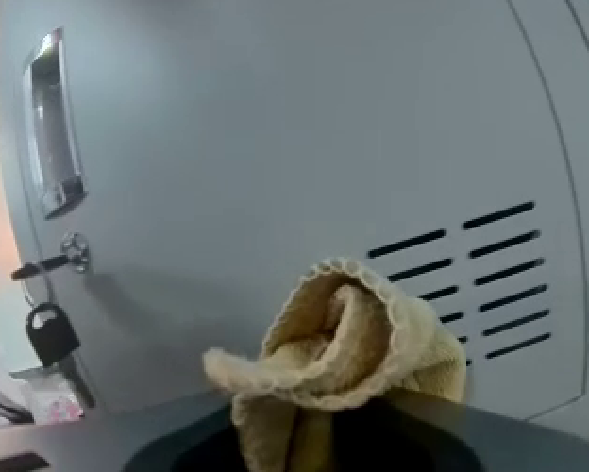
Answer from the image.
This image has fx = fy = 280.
extra depth of the spot at pixel column 144, row 387 over the spot at pixel column 165, row 408 (millimeters):
71
sensor-to-spot at pixel column 199, row 223 distance (millimeters):
117
direct distance the spot at pixel column 144, row 387–the spot at pixel column 370, row 199 (millimeters):
154
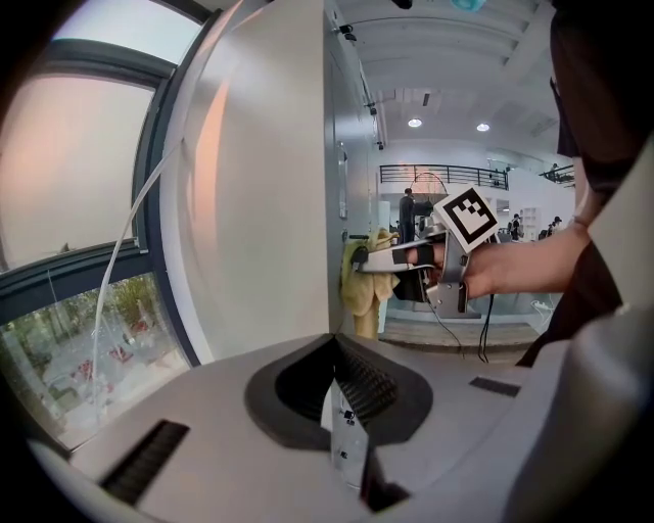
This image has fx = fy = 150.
extra depth of the spot at pixel column 250, row 236 over the spot at pixel column 427, row 232 (millimeters):
31
sensor-to-spot at pixel column 274, row 139 distance (millimeters):
158
direct distance the spot at pixel column 410, row 173–the spot at pixel column 249, row 139 (millimeters):
5373
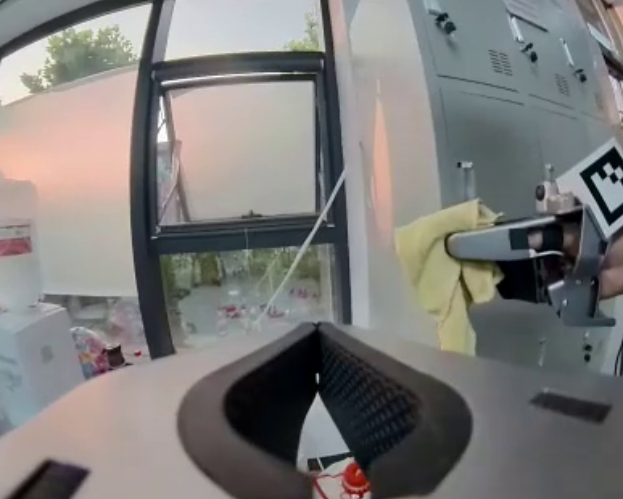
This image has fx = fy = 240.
sensor-to-spot at pixel column 105, row 105 distance (millimeters):
923
direct distance the spot at pixel column 348, row 12–the spot at pixel column 126, row 12 (millimeters):
1405
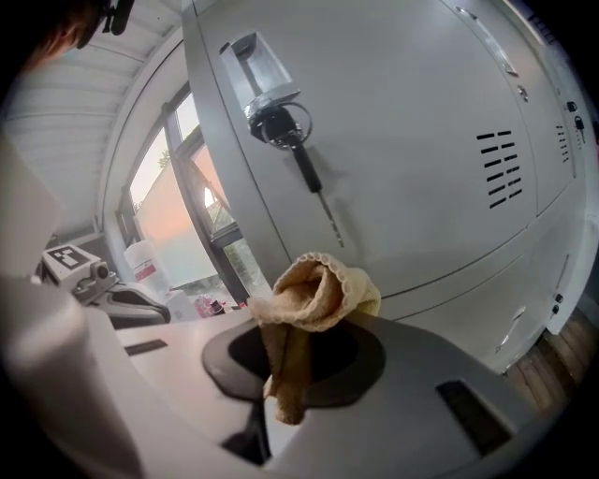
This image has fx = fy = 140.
sensor-to-spot at pixel column 348, row 229 distance (millimeters):
95
direct distance the spot at pixel column 262, row 199–the spot at pixel column 273, row 197 (millimeters):
9
